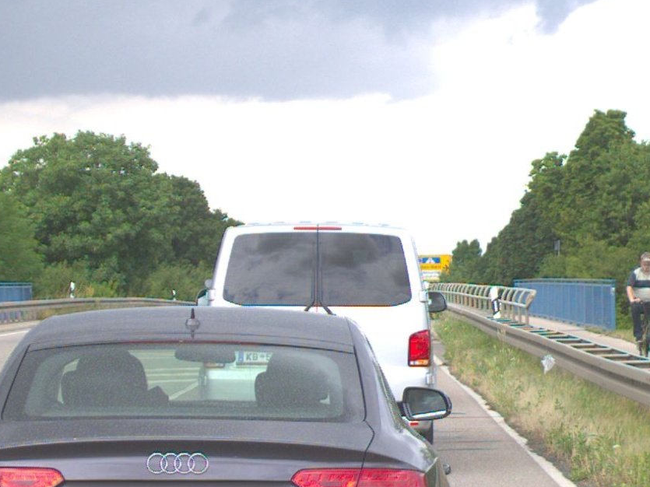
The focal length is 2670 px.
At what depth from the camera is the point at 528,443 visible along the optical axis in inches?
972

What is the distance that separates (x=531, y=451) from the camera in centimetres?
2354

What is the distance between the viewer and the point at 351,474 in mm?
8056

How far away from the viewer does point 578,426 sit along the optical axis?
24.9 metres

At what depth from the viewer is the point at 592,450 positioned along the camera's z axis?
22024mm

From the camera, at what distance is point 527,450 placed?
78.8 ft

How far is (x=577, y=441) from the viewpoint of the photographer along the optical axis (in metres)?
23.3
